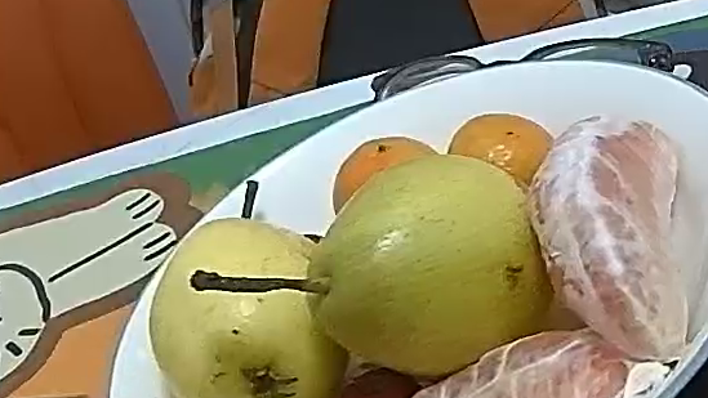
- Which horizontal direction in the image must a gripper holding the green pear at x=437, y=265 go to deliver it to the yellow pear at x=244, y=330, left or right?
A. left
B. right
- A.
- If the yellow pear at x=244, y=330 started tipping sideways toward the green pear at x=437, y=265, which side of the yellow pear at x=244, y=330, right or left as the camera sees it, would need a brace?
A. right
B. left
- A.
